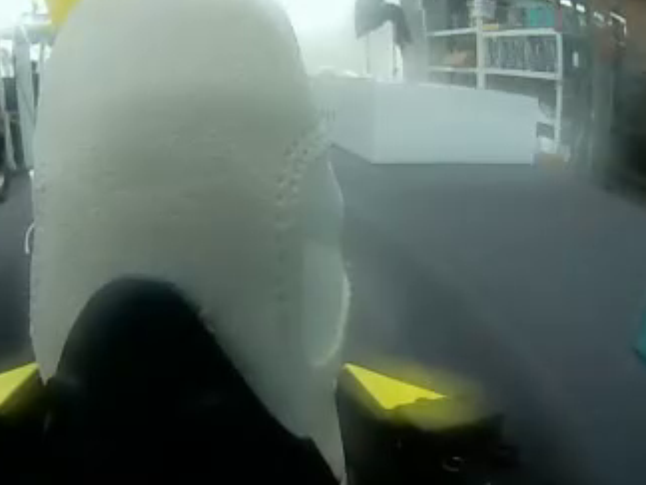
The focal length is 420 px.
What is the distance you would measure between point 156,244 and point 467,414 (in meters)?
0.072

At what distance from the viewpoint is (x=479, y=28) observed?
3693 millimetres

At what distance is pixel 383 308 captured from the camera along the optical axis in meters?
0.197

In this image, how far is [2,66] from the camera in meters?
1.475

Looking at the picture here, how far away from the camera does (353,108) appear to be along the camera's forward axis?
54.3 centimetres

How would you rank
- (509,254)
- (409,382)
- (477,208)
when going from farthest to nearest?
(477,208) > (509,254) > (409,382)

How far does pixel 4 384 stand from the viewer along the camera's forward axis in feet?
0.245

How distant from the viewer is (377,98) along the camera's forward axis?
1.575ft

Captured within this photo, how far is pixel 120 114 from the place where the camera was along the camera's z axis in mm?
65

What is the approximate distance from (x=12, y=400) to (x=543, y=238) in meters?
0.332

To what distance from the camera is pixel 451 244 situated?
0.907ft

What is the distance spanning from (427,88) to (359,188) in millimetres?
196

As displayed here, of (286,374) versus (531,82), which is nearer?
(286,374)

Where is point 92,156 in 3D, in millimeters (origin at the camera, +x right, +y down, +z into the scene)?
(-39, -15, 64)

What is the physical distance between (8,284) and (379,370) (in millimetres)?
193

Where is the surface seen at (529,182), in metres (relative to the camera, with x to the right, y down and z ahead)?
(0.258, -0.066, 0.469)

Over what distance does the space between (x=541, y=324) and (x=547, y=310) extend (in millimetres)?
18

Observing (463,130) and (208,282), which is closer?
(208,282)

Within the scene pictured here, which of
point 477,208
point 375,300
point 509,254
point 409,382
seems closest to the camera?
point 409,382

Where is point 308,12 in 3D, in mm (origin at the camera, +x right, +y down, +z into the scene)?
(-30, -2527, 4228)

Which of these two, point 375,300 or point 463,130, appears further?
point 463,130

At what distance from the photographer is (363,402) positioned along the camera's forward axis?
0.096 metres

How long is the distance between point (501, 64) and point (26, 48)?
151.04 inches
